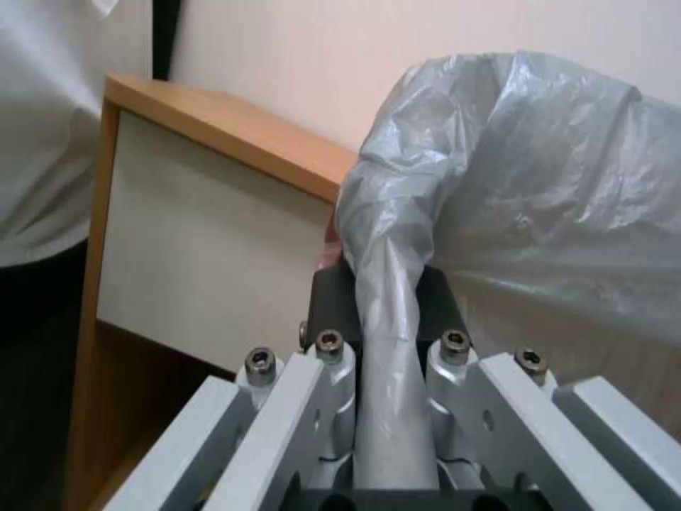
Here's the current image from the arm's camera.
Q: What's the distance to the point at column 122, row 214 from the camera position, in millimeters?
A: 290
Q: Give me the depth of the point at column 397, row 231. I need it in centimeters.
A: 11.7
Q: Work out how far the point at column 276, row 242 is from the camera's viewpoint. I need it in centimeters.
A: 29.3
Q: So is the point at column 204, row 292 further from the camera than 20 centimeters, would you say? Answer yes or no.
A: Yes.
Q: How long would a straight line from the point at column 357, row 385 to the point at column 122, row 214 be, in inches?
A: 10.7
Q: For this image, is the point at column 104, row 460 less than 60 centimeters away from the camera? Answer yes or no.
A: Yes.
